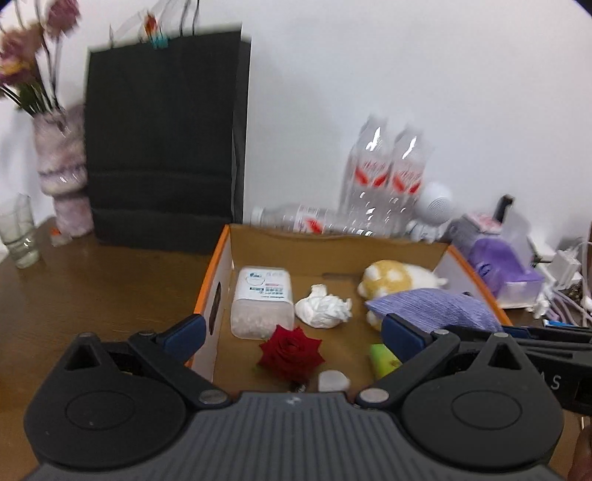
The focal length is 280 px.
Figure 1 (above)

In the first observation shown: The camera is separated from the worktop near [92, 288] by 0.307 m.
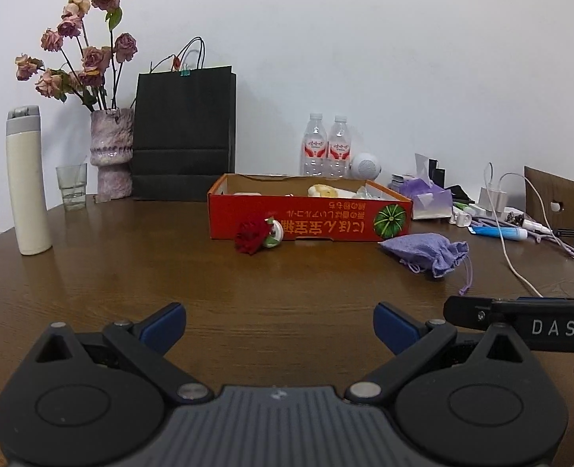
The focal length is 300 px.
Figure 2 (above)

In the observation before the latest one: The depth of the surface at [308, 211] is 0.430 m.
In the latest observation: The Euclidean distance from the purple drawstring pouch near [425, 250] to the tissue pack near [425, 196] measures 0.285 m.
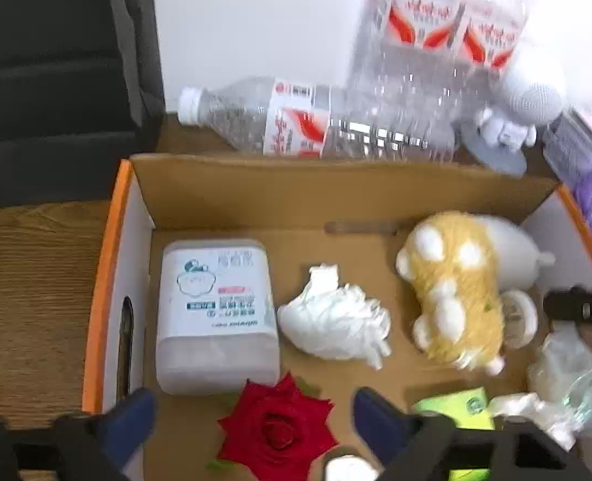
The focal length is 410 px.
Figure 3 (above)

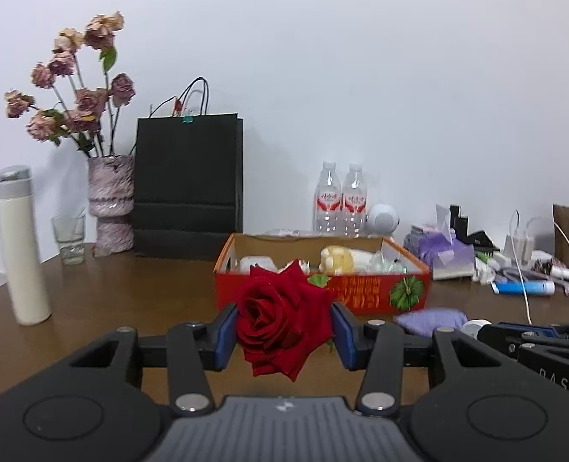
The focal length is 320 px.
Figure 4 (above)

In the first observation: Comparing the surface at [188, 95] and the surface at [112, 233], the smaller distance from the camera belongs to the surface at [188, 95].
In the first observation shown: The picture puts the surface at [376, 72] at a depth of 0.375 m.
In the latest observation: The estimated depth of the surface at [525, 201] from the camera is 0.798 m.
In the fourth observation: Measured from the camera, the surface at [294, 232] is 0.734 m away.
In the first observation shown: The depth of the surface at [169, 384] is 0.063 m.
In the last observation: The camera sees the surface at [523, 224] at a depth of 0.815 m.
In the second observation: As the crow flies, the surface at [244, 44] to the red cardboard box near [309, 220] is 0.563 m.
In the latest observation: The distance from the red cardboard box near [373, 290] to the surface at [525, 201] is 0.755 m.
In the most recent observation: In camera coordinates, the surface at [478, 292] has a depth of 0.532 m.
